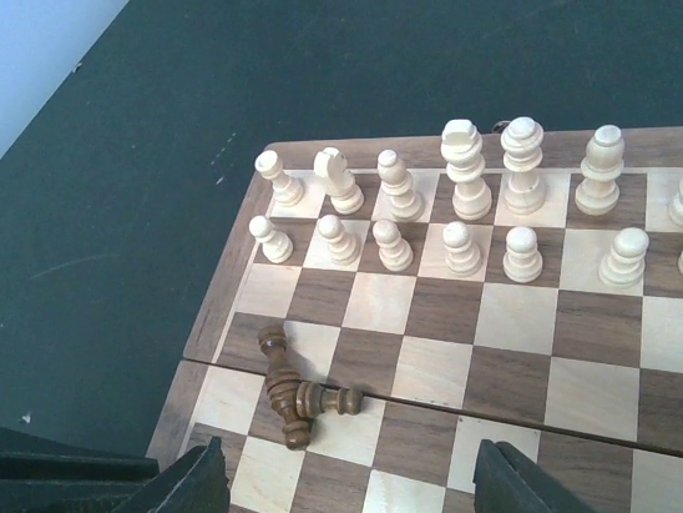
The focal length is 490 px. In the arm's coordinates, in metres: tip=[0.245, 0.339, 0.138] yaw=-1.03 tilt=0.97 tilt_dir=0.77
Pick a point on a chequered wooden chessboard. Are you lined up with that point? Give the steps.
Chequered wooden chessboard: pixel (382, 487)
Going straight down, the gripper lands at: (438, 510)
Offset right in the picture ≈ -0.021 m
Offset up in the picture ≈ 0.009 m
Picture right, in the arm's axes = (cos(yaw), sin(yaw)) = (cos(-1.03), sin(-1.03)) = (0.515, -0.857)
Picture up, in the arm's axes = (-sin(yaw), cos(yaw)) = (0.857, 0.515)
Move = offset right × picture right + offset up × picture up = -0.021 × (0.515, -0.857) + 0.009 × (0.857, 0.515) = (-0.003, 0.023) m
New position = tip + move = (0.245, 0.339) + (-0.003, 0.023) = (0.242, 0.362) m
Length of the move = √((-0.003)² + 0.023²) = 0.023 m
Lined up (within 0.02 m)? 0.023 ≥ 0.02, so no
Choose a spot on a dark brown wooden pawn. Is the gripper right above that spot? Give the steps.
Dark brown wooden pawn: pixel (282, 380)
Going straight down, the gripper lands at: (438, 510)
Offset right in the picture ≈ -0.059 m
Offset up in the picture ≈ 0.052 m
Picture right, in the arm's axes = (cos(yaw), sin(yaw)) = (cos(-1.03), sin(-1.03)) = (0.515, -0.857)
Picture up, in the arm's axes = (-sin(yaw), cos(yaw)) = (0.857, 0.515)
Move = offset right × picture right + offset up × picture up = -0.059 × (0.515, -0.857) + 0.052 × (0.857, 0.515) = (0.014, 0.077) m
New position = tip + move = (0.245, 0.339) + (0.014, 0.077) = (0.259, 0.416) m
Length of the move = √(0.014² + 0.077²) = 0.078 m
Lined up (within 0.02 m)? 0.078 ≥ 0.02, so no
